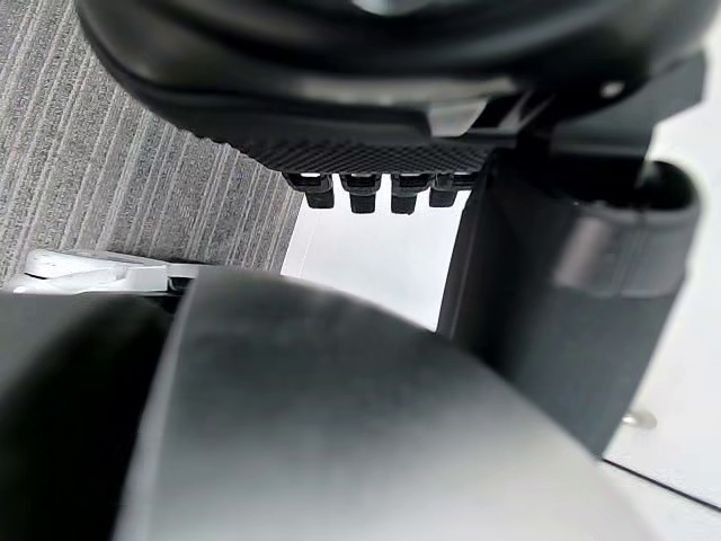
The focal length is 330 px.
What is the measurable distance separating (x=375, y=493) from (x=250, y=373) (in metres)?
0.025

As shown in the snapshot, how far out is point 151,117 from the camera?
1.826 ft

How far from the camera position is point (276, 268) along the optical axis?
707 millimetres

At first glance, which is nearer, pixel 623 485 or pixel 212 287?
pixel 212 287

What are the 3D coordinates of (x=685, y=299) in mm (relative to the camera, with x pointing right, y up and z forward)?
(182, -10, 198)

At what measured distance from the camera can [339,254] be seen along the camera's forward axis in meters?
0.540

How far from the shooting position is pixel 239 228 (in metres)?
0.655

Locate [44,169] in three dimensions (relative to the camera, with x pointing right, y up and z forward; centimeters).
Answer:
(-49.2, 16.7, 48.7)

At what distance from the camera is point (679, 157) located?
0.220 meters

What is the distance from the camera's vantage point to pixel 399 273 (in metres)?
0.410

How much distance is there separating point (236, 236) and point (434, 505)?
2.245 feet

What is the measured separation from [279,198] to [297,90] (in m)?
0.698

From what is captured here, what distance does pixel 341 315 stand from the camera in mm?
72

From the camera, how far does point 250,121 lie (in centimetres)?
5.1

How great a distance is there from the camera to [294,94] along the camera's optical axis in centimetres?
4.5

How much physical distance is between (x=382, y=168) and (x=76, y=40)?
0.708 meters

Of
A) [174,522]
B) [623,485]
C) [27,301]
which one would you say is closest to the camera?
[174,522]

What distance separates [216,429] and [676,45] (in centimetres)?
7.2

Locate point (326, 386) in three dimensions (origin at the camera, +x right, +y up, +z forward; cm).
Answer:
(-0.8, -1.6, 5.3)

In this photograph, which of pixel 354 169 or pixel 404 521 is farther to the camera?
pixel 354 169

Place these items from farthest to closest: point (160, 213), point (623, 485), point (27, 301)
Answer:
1. point (160, 213)
2. point (623, 485)
3. point (27, 301)

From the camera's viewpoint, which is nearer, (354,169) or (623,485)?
(354,169)

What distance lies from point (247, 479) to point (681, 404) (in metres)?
0.241
